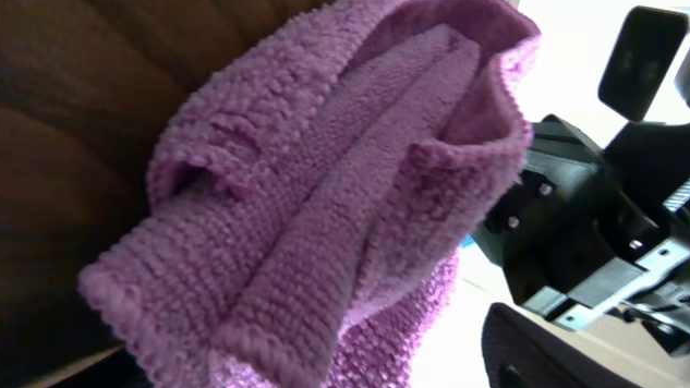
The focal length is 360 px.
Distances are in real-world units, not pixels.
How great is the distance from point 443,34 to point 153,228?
91 mm

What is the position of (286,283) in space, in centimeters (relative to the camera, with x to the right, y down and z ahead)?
(-1.0, 1.6, 6.2)

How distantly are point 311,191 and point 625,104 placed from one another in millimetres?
163

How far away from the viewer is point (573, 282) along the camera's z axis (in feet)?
0.48

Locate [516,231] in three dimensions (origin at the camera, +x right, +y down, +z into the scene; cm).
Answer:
(8.0, 1.8, 16.5)

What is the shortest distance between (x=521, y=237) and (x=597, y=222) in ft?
0.10

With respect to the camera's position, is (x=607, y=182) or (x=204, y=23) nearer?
(x=204, y=23)

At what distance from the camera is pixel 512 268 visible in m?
0.17

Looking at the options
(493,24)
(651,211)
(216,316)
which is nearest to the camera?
(216,316)

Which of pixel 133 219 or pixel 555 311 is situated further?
pixel 555 311

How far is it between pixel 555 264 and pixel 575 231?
17 mm

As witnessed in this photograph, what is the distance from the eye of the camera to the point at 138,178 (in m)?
0.07

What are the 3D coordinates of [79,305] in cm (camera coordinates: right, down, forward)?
(-5.0, 2.1, 6.5)

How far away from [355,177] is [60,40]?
2.02 inches

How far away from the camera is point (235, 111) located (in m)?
0.07

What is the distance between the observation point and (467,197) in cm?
7.5

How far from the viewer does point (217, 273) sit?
6.2 cm

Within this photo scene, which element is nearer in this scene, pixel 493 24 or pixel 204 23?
pixel 204 23

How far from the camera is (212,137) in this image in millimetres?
67

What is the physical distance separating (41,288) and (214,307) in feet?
0.09

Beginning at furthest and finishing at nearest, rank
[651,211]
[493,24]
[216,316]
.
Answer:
[651,211] > [493,24] > [216,316]

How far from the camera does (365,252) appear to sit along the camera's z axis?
7.1 centimetres

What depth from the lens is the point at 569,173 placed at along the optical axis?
14.6 cm
